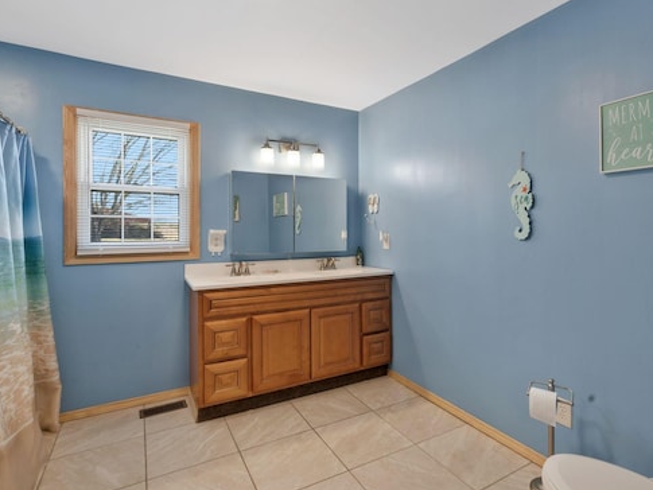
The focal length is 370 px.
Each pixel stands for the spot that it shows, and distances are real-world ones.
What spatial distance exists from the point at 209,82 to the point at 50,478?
2.69 m

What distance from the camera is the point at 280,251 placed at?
3.28 meters

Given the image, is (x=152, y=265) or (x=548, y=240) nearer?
(x=548, y=240)

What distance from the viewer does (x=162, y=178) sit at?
9.44ft

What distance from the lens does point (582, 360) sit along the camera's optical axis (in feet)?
5.78

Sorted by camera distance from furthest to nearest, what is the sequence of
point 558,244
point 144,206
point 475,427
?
point 144,206 → point 475,427 → point 558,244

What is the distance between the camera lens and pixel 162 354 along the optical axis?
9.55 ft

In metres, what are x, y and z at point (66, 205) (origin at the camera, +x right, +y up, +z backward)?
(-1.73, 0.27, -2.61)

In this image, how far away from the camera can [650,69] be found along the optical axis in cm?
144

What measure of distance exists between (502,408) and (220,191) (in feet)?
8.38

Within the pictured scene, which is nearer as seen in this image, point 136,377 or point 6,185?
point 6,185

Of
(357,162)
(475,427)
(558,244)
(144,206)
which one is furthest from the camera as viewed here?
(357,162)

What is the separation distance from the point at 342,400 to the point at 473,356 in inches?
41.4

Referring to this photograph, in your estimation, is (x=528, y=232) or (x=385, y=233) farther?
(x=385, y=233)

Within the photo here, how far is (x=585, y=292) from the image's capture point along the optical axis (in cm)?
174

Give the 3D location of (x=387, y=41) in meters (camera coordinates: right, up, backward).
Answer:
(0.38, 1.28, -2.22)

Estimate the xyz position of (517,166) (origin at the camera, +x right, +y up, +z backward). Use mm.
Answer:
(1120, 462, -2036)

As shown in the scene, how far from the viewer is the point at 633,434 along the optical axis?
61.9 inches

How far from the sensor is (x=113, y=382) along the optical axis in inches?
110

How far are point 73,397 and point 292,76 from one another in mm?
2742

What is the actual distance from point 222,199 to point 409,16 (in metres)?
1.93

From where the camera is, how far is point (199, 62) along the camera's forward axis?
102 inches

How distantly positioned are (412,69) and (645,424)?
2479mm
